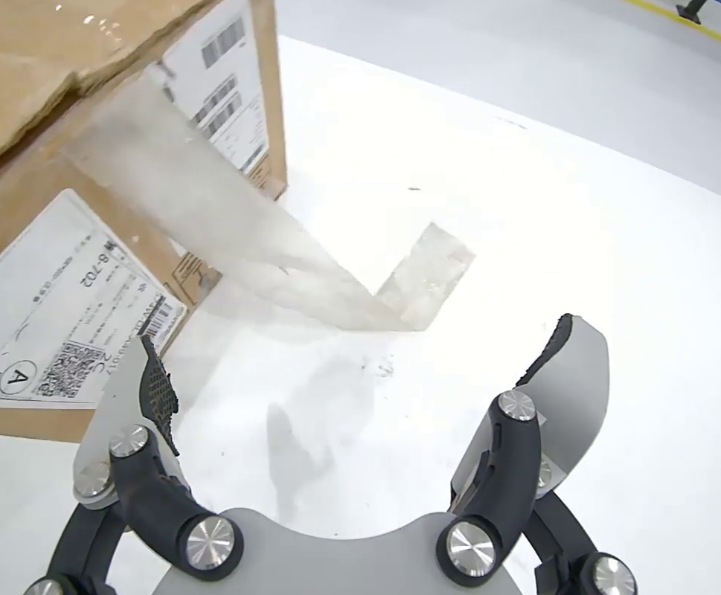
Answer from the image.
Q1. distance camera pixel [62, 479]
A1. Pixel [62, 479] sits about 20.0 cm away.

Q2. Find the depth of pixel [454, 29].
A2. I'd estimate 162.2 cm.

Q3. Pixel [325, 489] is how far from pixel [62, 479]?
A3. About 15.4 cm apart.

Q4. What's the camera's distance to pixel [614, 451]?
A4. Looks like 24.7 cm.

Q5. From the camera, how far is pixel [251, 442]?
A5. 22.3 cm.

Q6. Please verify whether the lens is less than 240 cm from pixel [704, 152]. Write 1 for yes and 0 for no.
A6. 1

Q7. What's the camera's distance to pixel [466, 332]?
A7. Close to 27.2 cm.

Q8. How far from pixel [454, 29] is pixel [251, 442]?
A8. Around 198.2 cm, point to point.

